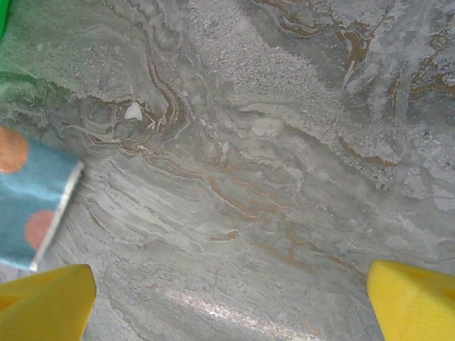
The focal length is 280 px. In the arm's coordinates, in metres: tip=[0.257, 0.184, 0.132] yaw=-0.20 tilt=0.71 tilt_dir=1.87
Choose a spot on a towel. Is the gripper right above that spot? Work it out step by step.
Towel: pixel (40, 175)
Going straight down, the gripper lands at: (293, 244)
Offset right in the image ~ -0.227 m
Offset up in the image ~ 0.063 m
Image right, in the arm's axes = (cos(yaw), sin(yaw)) = (cos(-0.20), sin(-0.20)) = (0.980, -0.199)
Image up, in the arm's axes = (-sin(yaw), cos(yaw)) = (0.199, 0.980)
Move = offset right * image right + offset up * image up = -0.227 * (0.980, -0.199) + 0.063 * (0.199, 0.980) = (-0.210, 0.107) m
Target = tip + move = (0.257, 0.184) + (-0.210, 0.107) = (0.047, 0.291) m
Length of the move = sqrt((-0.210)**2 + 0.107**2) = 0.236 m
Lined up (within 0.02 m)? 0.236 >= 0.02, so no
